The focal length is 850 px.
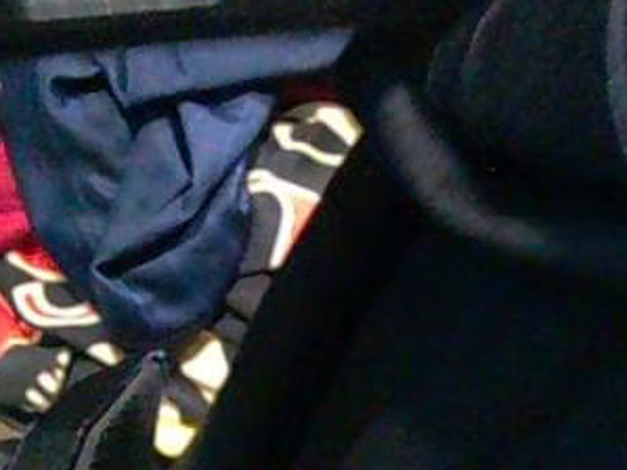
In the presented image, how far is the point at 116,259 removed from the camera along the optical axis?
0.977ft

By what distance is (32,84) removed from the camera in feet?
1.076

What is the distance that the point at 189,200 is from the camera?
302 mm

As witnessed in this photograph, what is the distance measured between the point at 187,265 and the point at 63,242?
0.055 meters

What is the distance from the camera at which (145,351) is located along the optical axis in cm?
31.5

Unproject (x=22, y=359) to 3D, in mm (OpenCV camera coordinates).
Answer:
(-113, 49, 331)

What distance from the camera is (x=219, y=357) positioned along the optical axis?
12.64 inches

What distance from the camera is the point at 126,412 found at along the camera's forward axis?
0.301 feet

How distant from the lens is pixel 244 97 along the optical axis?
13.00 inches

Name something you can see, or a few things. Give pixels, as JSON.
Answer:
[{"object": "black cloth", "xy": [512, 401]}]

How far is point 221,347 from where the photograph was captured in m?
0.321

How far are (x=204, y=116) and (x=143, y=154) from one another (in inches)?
1.05

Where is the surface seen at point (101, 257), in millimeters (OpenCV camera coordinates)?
(-73, 8, 297)
